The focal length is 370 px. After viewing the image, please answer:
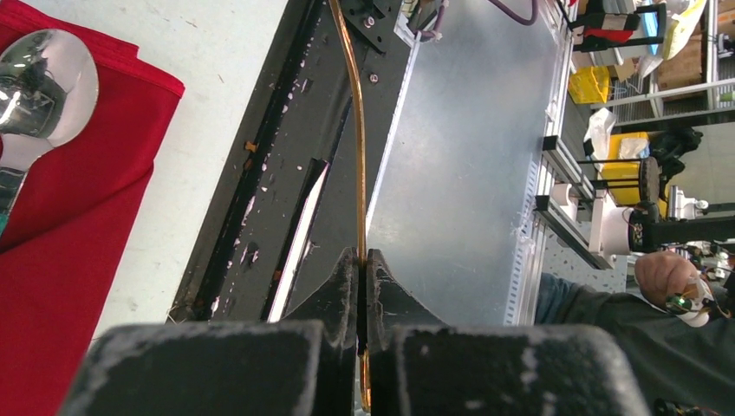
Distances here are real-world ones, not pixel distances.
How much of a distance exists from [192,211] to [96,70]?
10.1cm

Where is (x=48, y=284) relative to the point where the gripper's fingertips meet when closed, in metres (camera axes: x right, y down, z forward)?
(-0.164, 0.021, 0.041)

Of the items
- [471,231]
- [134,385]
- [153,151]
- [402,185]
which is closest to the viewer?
[134,385]

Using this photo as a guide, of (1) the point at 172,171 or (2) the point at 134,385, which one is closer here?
(2) the point at 134,385

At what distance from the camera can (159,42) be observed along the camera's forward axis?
0.248 metres

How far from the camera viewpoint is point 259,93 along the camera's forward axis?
0.991 ft

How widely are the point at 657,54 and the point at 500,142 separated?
358.2 centimetres

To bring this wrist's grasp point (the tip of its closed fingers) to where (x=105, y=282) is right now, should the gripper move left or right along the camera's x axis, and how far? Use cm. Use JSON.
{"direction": "left", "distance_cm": 14.8}

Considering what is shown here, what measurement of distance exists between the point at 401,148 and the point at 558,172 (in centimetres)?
49.6

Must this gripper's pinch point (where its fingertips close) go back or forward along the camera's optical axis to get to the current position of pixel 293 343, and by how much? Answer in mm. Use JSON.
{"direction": "back", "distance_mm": 117}

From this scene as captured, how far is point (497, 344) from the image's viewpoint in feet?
0.106

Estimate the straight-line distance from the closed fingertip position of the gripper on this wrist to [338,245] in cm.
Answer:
20.5

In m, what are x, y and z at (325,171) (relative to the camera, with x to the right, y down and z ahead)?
(-0.040, -0.035, 0.342)

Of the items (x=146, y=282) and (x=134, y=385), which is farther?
(x=146, y=282)

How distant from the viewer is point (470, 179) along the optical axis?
0.520 meters

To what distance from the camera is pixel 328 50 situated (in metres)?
0.345

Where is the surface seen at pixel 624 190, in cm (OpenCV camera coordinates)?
(183.9, -13.9, 266.3)

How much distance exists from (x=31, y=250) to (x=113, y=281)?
2.00 inches

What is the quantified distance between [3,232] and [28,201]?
1.8 centimetres

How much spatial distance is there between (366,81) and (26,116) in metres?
0.267

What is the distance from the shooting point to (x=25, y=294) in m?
0.184

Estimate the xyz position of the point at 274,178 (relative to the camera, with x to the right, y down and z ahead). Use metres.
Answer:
(-0.078, -0.025, 0.307)

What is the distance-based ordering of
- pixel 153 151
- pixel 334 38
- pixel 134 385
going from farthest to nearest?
pixel 334 38 → pixel 153 151 → pixel 134 385

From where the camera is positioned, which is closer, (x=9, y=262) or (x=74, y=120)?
(x=9, y=262)

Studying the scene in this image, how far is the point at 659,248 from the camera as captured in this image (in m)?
0.857

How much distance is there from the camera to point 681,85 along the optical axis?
3.393 m

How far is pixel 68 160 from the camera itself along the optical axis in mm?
204
